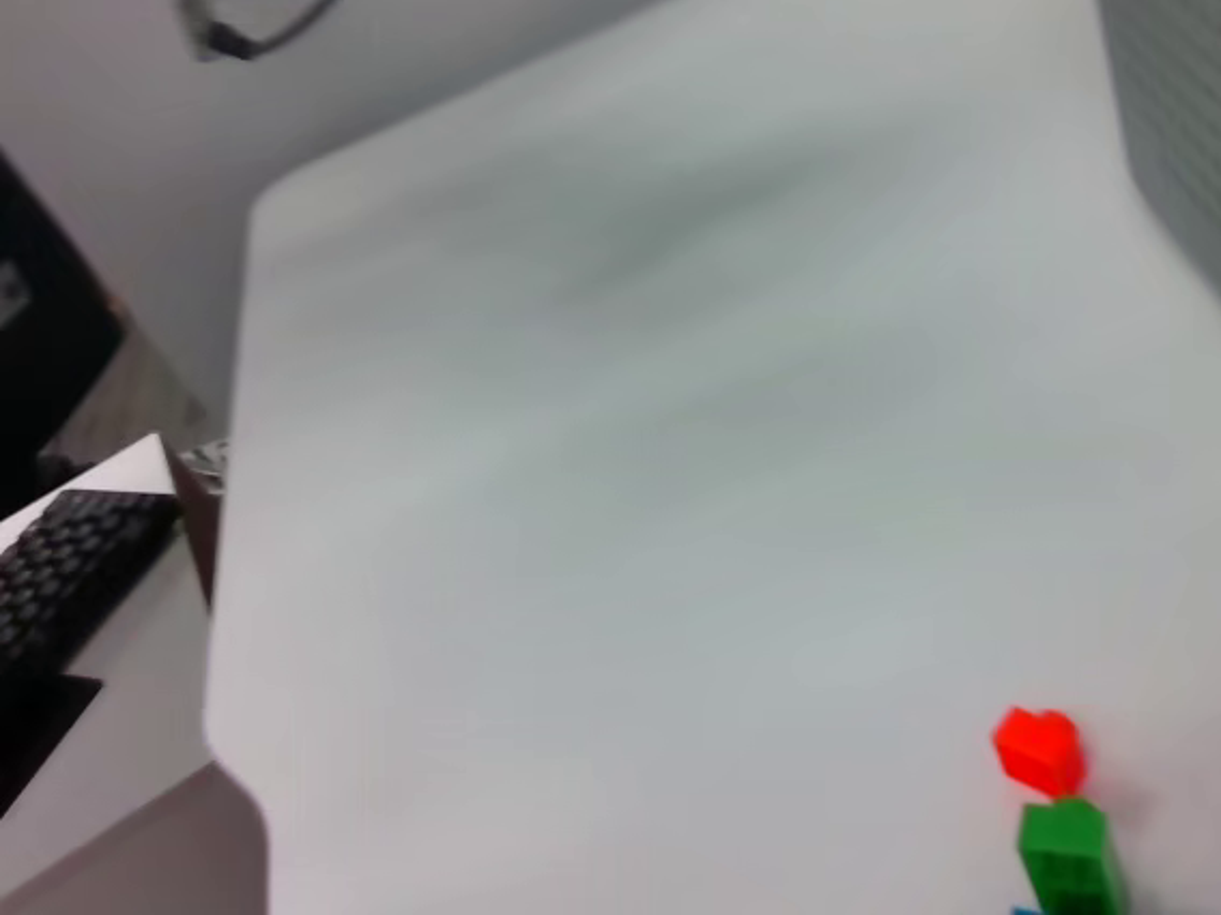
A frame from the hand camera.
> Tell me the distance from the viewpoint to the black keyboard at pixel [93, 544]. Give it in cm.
82.4 centimetres
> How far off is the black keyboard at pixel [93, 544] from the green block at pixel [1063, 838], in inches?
28.8 inches
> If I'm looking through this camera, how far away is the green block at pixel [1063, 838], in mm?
248 millimetres
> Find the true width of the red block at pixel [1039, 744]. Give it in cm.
2.0 centimetres
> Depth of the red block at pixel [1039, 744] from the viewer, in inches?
11.1 inches
